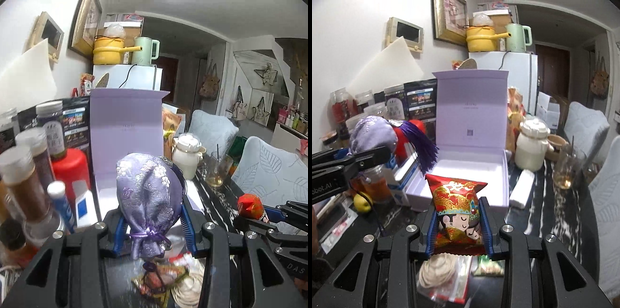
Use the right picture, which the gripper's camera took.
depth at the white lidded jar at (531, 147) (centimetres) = 37.8
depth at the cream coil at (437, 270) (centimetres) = 17.8
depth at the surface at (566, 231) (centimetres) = 24.1
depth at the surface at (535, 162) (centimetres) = 39.8
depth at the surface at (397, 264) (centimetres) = 4.4
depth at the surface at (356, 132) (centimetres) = 13.1
